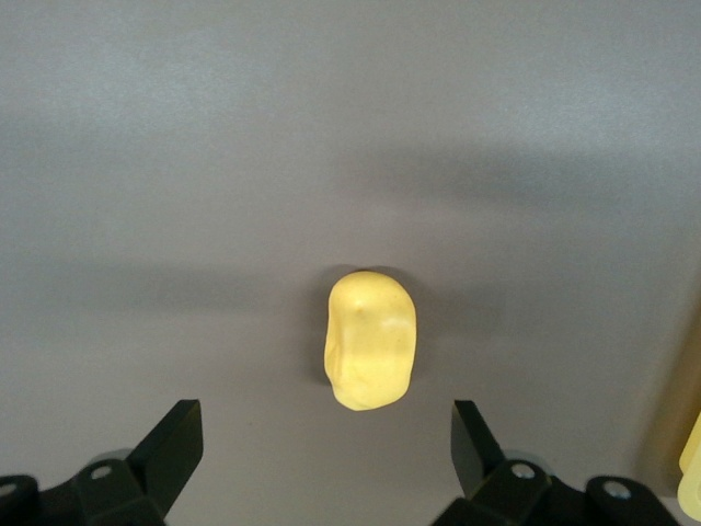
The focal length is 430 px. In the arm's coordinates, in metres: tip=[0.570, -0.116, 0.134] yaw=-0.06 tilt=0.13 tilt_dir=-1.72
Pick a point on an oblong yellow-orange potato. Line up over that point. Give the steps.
Oblong yellow-orange potato: pixel (370, 334)
Spot straight below the gripper: (338, 336)
Gap right in the image ≈ 0.020 m
Gap up in the image ≈ 0.003 m
Image right, in the arm's axes = (cos(yaw), sin(yaw)) = (cos(-0.06), sin(-0.06)) = (0.998, -0.060)
Image up, in the arm's axes = (-sin(yaw), cos(yaw)) = (0.060, 0.998)
Move = gap right × image right + gap up × image up = 0.020 × (0.998, -0.060) + 0.003 × (0.060, 0.998) = (0.020, 0.002) m
Target = tip + move = (0.570, -0.116) + (0.020, 0.002) = (0.590, -0.114) m
Distance to move = √(0.020² + 0.002²) = 0.02010 m
Lined up to begin with (within 0.02 m)? 0.02010 ≥ 0.02, so no
